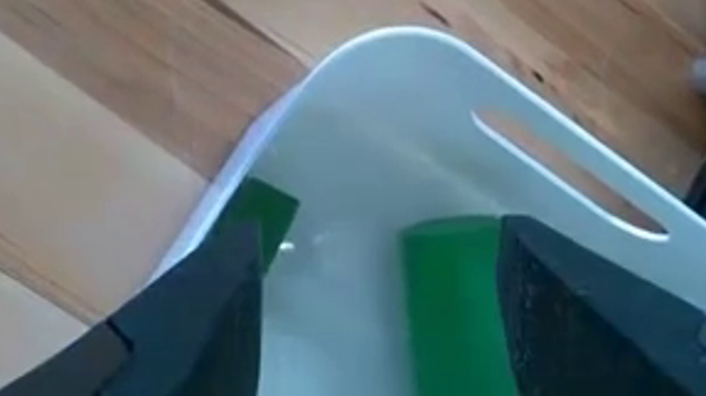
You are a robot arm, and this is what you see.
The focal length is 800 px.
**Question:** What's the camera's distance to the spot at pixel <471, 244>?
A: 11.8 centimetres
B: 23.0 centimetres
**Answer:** B: 23.0 centimetres

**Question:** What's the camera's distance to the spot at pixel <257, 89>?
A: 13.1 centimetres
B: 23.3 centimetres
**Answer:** B: 23.3 centimetres

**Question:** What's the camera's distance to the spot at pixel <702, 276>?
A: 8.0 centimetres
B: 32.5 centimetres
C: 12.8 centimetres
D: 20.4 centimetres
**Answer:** D: 20.4 centimetres

